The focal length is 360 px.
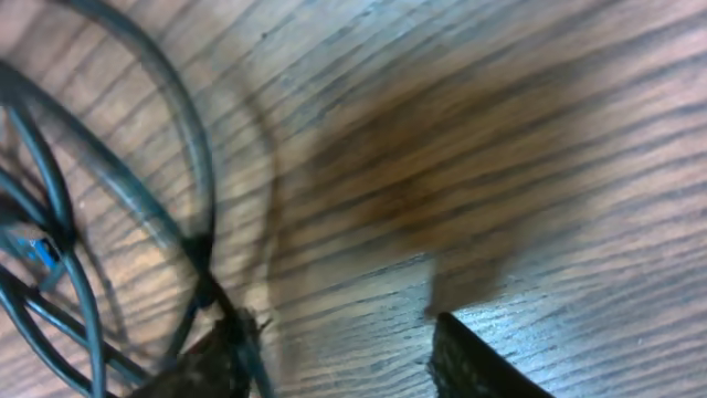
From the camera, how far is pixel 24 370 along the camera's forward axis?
14.9 centimetres

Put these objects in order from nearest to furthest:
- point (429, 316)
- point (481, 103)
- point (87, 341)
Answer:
point (481, 103) → point (429, 316) → point (87, 341)

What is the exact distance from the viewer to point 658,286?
9.0 cm

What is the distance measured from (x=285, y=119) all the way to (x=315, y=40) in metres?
0.021

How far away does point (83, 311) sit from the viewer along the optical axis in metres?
0.122

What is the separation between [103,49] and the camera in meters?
0.098

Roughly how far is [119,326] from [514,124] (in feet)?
0.480

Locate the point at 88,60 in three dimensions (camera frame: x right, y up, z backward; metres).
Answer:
(-0.073, 0.038, -0.100)

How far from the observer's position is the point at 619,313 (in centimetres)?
9.4

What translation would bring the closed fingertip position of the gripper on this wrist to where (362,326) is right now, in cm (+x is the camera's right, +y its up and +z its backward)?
(0.4, -0.5, -1.5)

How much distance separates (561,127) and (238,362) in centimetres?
8.9

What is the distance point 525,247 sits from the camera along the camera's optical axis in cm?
9.3

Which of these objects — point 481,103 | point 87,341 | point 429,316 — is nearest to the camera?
point 481,103

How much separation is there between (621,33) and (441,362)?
0.083 m

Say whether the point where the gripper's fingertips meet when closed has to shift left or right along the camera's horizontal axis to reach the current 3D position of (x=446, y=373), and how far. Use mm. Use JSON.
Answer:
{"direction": "right", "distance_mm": 22}

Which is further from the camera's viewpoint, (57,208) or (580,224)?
(57,208)

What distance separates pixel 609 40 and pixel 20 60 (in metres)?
0.154

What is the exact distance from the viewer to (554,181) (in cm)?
8.7

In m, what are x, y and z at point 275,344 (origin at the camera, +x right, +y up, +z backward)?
(-0.025, -0.049, -0.119)

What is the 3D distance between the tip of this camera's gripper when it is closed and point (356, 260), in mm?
19

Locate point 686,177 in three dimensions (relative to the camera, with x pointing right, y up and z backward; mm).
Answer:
(77, 5, -81)

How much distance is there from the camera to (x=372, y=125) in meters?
0.091

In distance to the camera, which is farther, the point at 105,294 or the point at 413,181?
the point at 105,294

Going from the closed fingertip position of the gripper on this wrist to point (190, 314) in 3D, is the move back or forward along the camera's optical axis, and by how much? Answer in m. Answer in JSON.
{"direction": "forward", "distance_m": 0.027}

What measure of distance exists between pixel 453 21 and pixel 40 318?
0.574ft

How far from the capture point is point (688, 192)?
8.2cm

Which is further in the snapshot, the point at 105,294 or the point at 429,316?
the point at 105,294
